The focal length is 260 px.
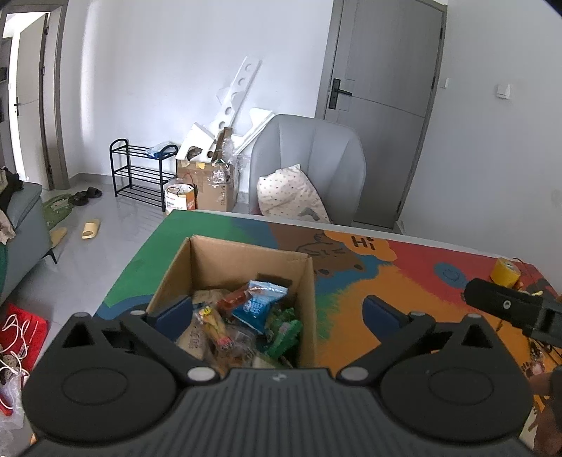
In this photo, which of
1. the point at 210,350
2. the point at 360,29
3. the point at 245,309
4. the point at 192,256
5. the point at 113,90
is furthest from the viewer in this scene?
the point at 113,90

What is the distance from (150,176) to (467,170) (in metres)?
2.41

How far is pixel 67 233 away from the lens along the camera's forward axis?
4.924ft

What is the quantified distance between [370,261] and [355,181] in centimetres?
58.2

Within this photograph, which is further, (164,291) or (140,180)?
(140,180)

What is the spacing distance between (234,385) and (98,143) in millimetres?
2743

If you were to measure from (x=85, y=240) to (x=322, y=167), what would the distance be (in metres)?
1.63

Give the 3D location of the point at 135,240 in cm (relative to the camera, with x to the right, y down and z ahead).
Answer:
(-96.4, 3.0, 158.9)

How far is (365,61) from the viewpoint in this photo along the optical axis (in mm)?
1494

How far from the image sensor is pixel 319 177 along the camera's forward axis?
108.1 cm

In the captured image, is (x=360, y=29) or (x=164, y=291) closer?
(x=164, y=291)

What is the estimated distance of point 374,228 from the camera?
7.169 ft

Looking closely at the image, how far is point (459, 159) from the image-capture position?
1247 millimetres

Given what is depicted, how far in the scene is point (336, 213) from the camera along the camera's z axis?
106.4 cm

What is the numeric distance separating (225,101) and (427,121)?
1.52 meters

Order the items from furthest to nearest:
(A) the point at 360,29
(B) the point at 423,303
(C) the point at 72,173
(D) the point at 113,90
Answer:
(C) the point at 72,173 → (D) the point at 113,90 → (A) the point at 360,29 → (B) the point at 423,303

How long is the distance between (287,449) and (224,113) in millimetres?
1952

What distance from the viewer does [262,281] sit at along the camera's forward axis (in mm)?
337

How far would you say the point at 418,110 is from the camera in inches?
63.77

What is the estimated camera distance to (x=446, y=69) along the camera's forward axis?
1317 millimetres

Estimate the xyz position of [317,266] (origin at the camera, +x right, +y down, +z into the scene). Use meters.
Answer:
(0.071, 0.055, 0.466)

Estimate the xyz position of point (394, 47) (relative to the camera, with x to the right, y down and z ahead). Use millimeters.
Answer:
(845, -1367, 1395)

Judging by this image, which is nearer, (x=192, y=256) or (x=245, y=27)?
(x=192, y=256)
